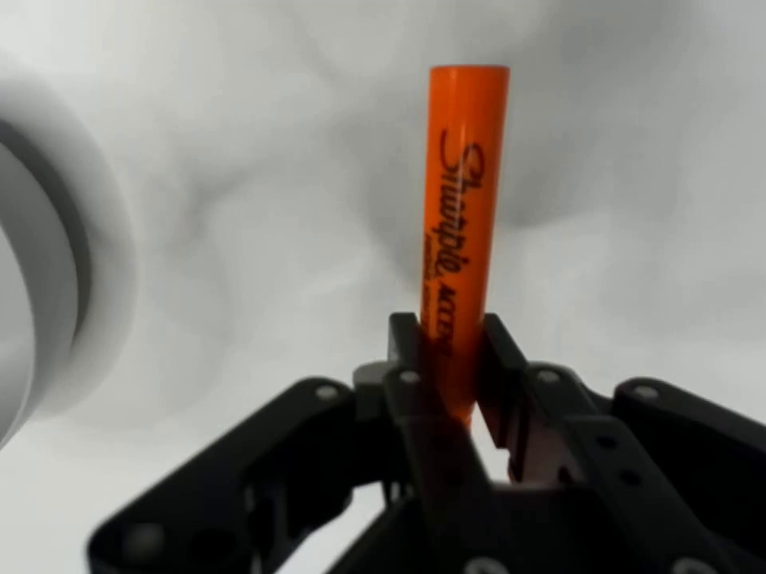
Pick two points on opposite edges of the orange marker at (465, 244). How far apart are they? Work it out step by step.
Real size ≈ 1.6 cm
Opposite edges: (424, 241), (489, 247)
Size in the image = √((489 - 424)² + (247 - 241)²) = 65 px
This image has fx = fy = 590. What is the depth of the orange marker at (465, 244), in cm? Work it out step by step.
Depth = focal length · real size / size in the image = 590 · 1.6 / 65 = 14.5 cm
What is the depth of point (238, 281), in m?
0.268
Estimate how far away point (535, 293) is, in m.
0.242
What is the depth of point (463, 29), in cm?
21.5
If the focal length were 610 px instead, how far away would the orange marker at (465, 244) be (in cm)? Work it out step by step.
Depth = focal length · real size / size in the image = 610 · 1.6 / 65 = 15.0 cm
